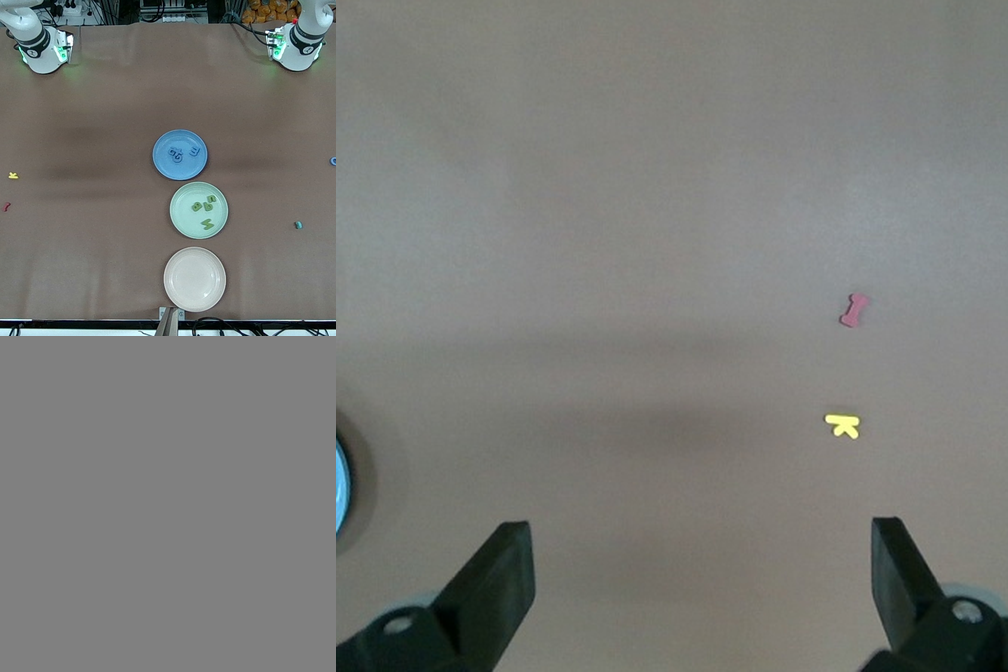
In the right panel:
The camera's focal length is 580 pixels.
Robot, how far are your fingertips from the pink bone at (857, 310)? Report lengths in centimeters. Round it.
43 centimeters
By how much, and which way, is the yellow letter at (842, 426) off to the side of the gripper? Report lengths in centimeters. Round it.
right: 12 centimeters
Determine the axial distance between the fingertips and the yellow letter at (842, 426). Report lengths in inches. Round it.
16 inches
